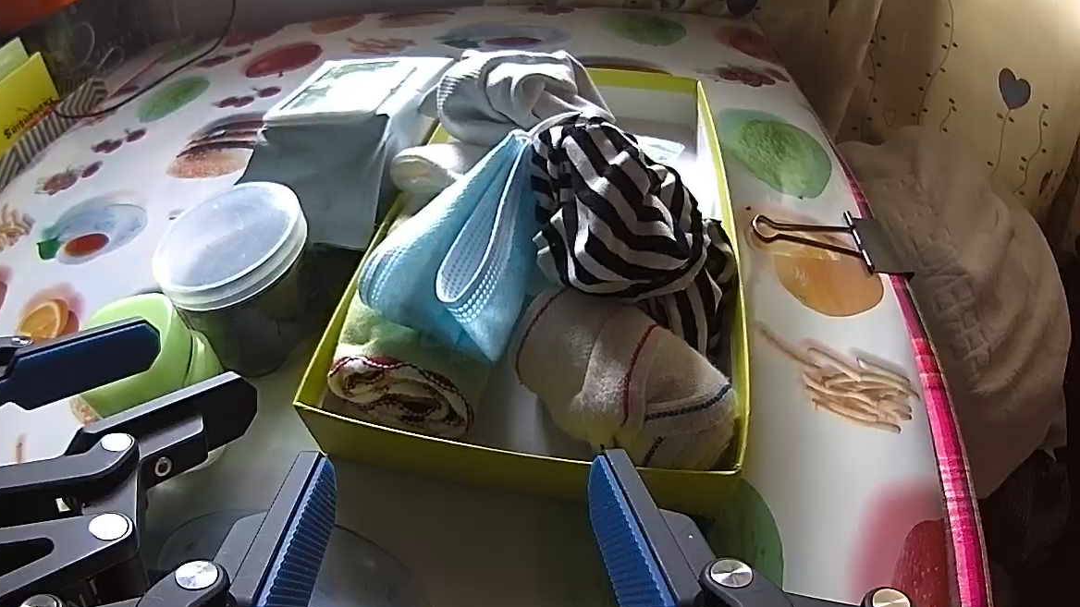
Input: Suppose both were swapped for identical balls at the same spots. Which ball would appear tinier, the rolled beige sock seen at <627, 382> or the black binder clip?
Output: the black binder clip
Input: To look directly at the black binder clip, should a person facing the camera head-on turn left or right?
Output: left
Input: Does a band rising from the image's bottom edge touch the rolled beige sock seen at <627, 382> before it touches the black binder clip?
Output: yes
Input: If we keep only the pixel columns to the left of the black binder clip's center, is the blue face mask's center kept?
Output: yes
